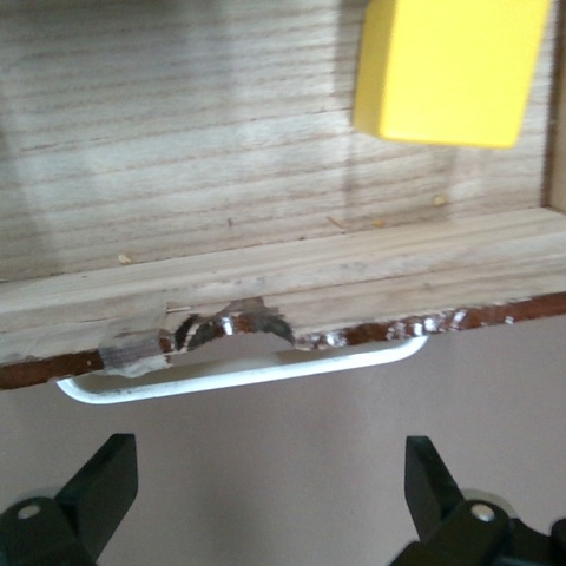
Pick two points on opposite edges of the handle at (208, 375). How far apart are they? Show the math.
Physical size ≈ 17.1 cm
Opposite edges: (65, 393), (415, 351)
Apparent size = sqrt((415 - 65)^2 + (393 - 351)^2) = 353 px
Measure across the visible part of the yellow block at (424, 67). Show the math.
Physical size ≈ 6.1 cm
Opposite edges: (360, 63), (531, 74)
Apparent size = sqrt((531 - 360)^2 + (74 - 63)^2) = 171 px
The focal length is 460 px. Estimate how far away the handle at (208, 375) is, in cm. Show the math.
Depth = focal length * physical size / apparent size = 460 * 17.1 / 353 = 22.3 cm
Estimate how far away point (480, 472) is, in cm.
40.8
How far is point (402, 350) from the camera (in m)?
0.22
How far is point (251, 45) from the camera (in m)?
0.18
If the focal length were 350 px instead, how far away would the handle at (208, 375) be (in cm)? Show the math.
Depth = focal length * physical size / apparent size = 350 * 17.1 / 353 = 17.0 cm
